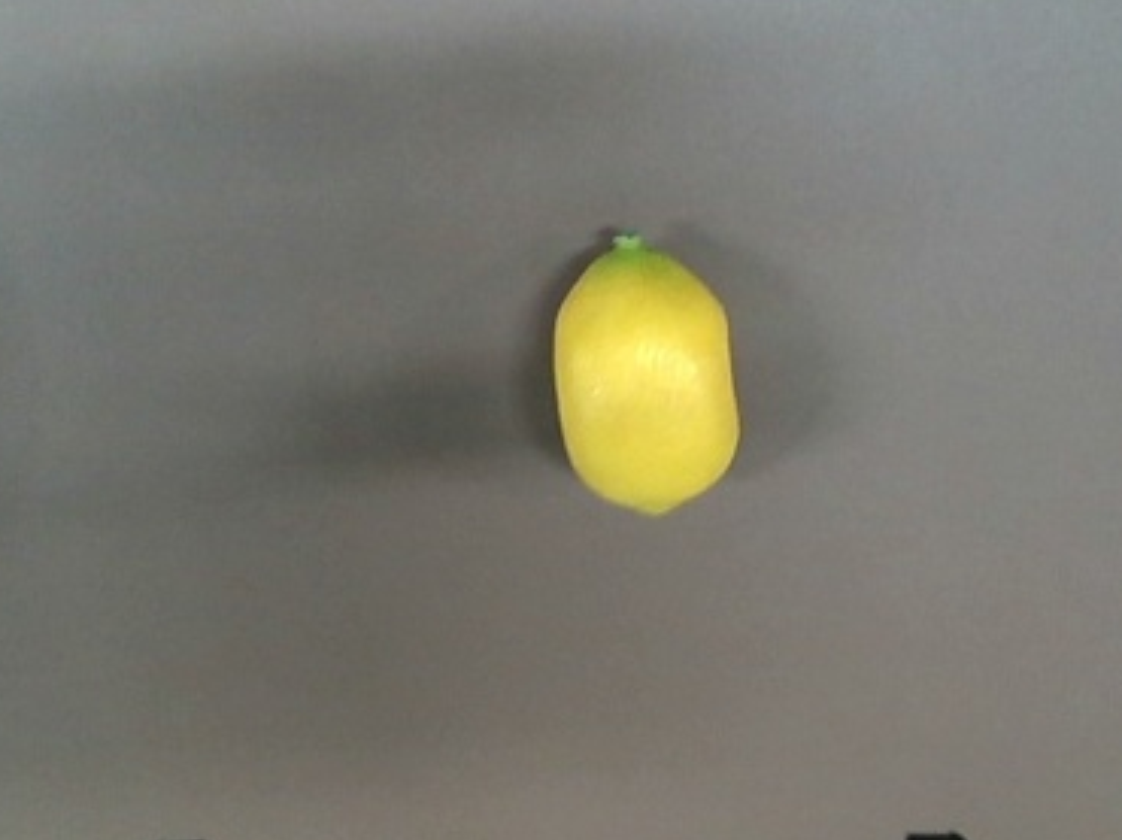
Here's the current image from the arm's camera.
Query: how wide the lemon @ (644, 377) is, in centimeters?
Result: Somewhere near 5.6 centimeters.
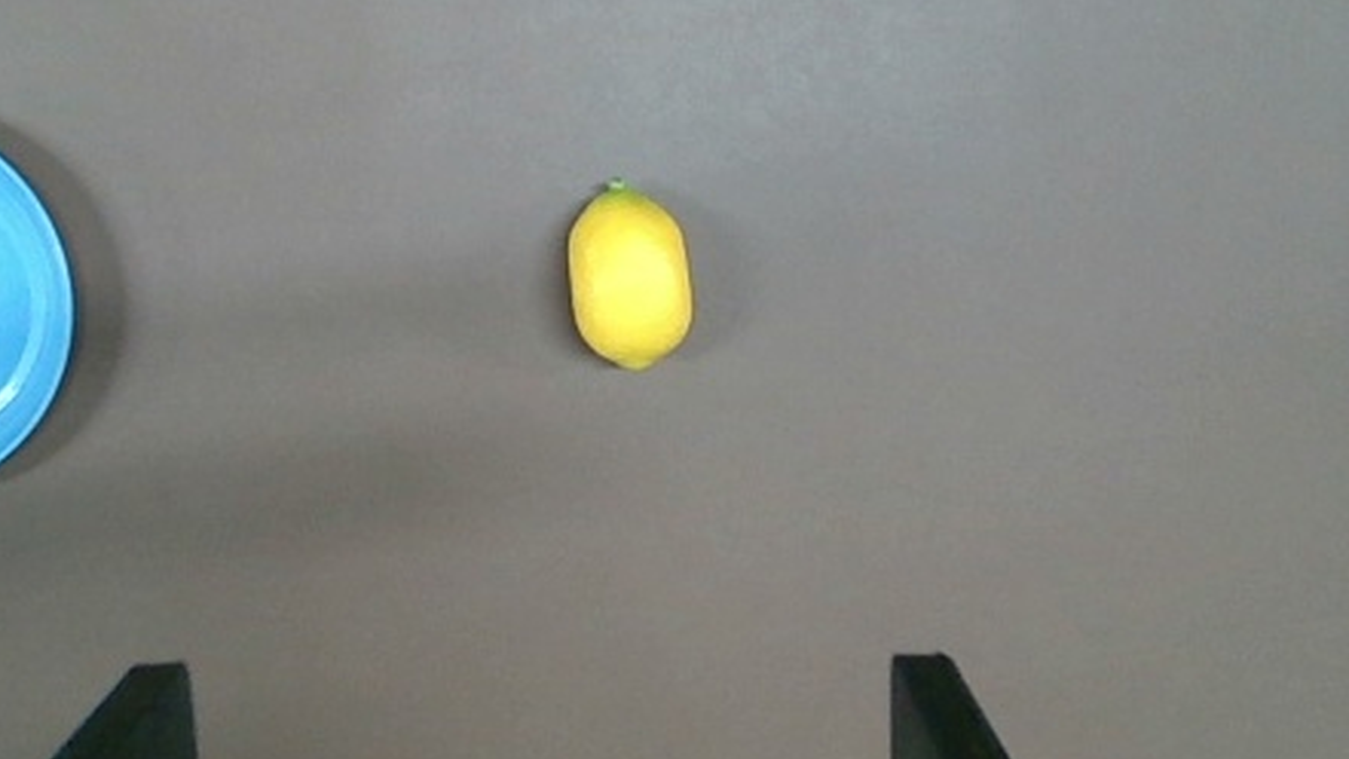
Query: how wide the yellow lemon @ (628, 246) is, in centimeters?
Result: Somewhere near 5.7 centimeters.
